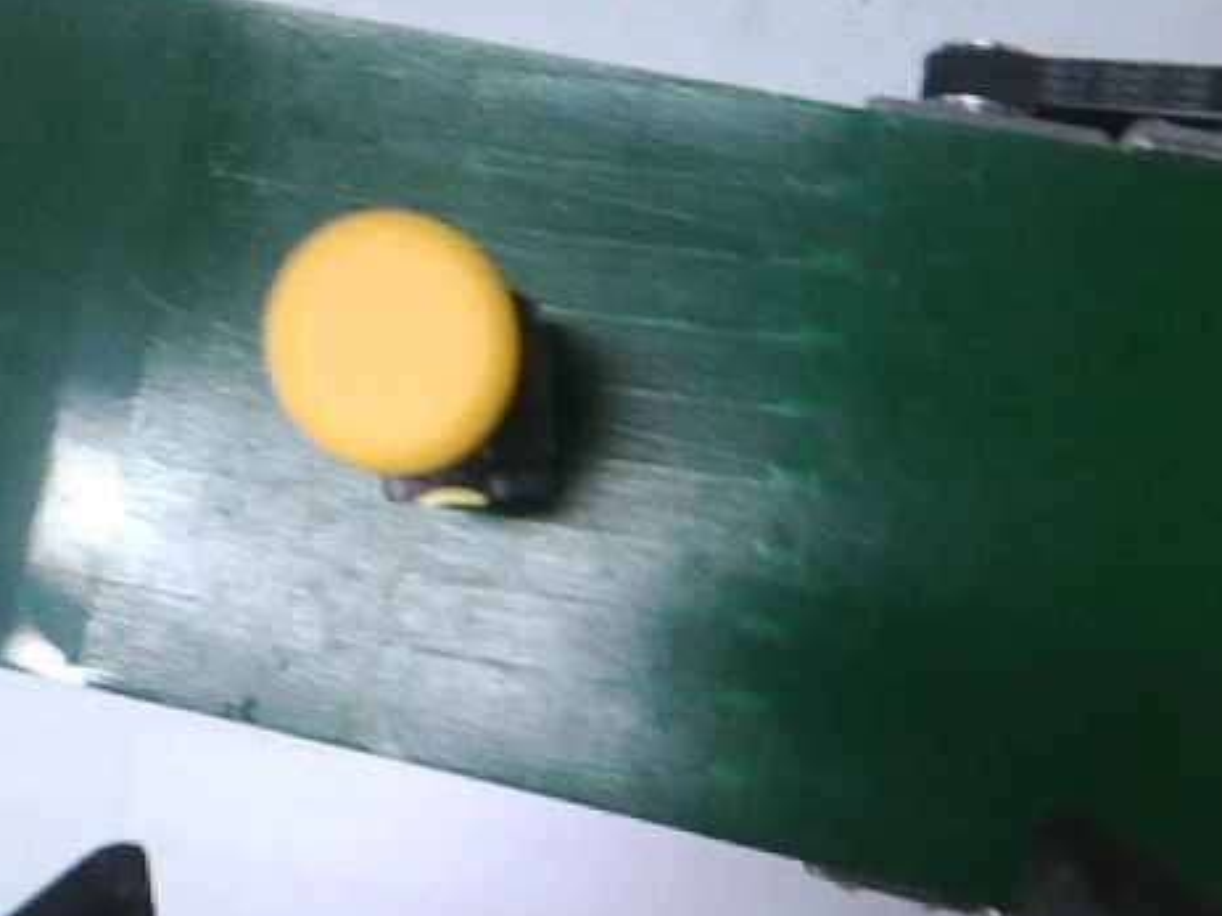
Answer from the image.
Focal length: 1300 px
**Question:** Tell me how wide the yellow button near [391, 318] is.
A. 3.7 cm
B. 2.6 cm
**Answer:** A. 3.7 cm

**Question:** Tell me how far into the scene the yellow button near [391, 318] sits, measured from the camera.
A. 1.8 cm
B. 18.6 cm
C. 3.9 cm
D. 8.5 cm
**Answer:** B. 18.6 cm

